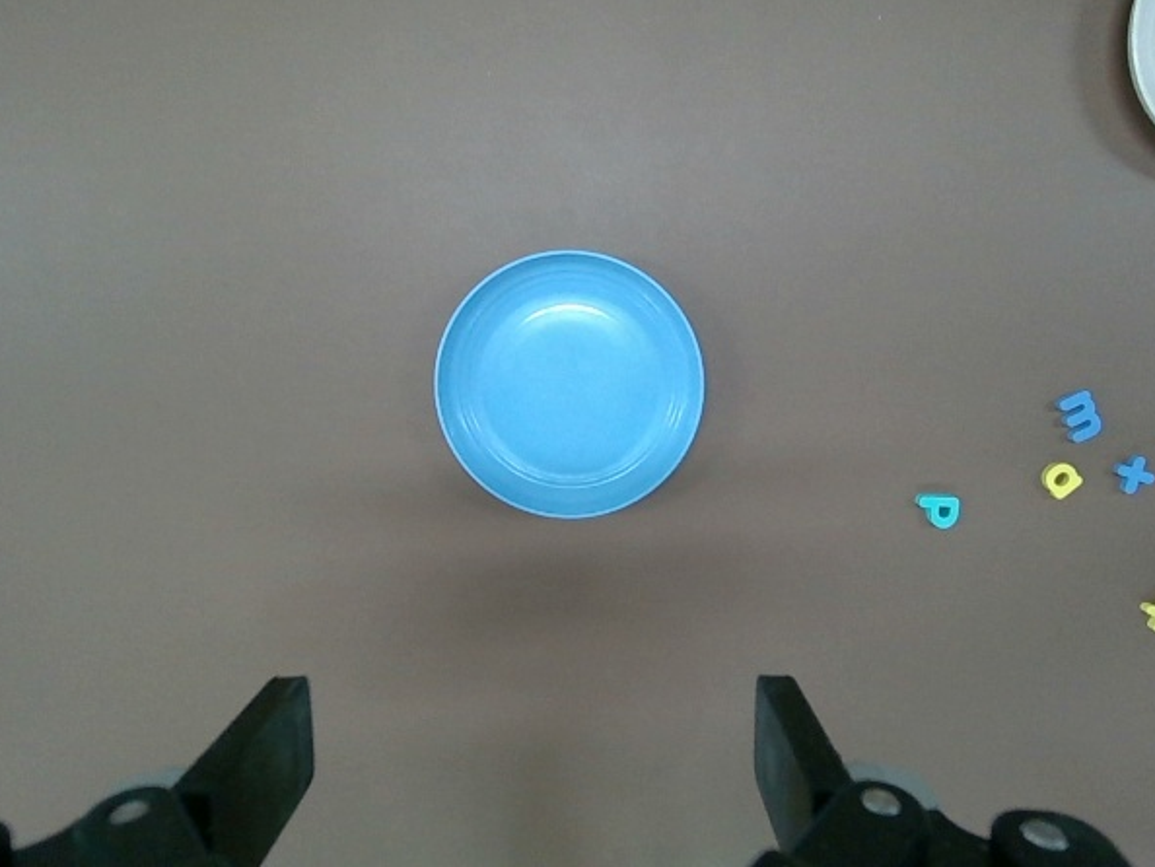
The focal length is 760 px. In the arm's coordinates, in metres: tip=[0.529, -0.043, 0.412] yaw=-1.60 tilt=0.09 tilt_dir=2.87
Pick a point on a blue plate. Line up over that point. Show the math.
Blue plate: at (570, 362)
Where the gripper would land: (581, 398)
Offset right in the image ≈ -0.008 m
Offset up in the image ≈ 0.027 m
Image right, in the arm's axes = (cos(yaw), sin(yaw)) = (cos(-1.60), sin(-1.60)) = (-0.029, -1.000)
Image up, in the arm's axes = (-sin(yaw), cos(yaw)) = (1.000, -0.029)
Move = offset right × image right + offset up × image up = -0.008 × (-0.029, -1.000) + 0.027 × (1.000, -0.029) = (0.027, 0.007) m
Goal = tip + move = (0.529, -0.043) + (0.027, 0.007) = (0.556, -0.036) m
Length of the move = √(0.027² + 0.007²) = 0.028 m
Lined up before moving (within 0.02 m)? 0.028 ≥ 0.02, so no
